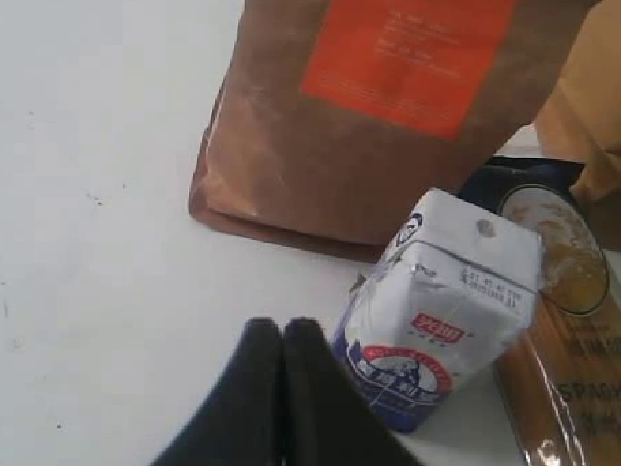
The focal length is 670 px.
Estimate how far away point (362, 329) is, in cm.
25.2
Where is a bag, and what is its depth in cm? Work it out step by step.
Location: (409, 25)
Edges: (239, 37), (529, 122)
Span in the image = √((529 - 239)² + (122 - 37)²) = 302 px
Real span ≈ 12.0 cm
Distance from the camera = focal length × real span / span in the image = 670 × 12.0 / 302 = 26.6 cm
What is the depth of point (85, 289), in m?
0.289
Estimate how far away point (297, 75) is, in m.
0.259
